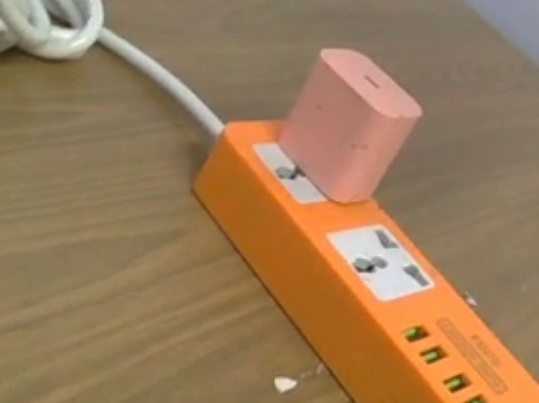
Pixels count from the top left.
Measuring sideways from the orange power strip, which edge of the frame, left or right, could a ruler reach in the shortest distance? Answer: right
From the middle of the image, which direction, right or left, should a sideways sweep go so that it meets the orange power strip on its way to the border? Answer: right
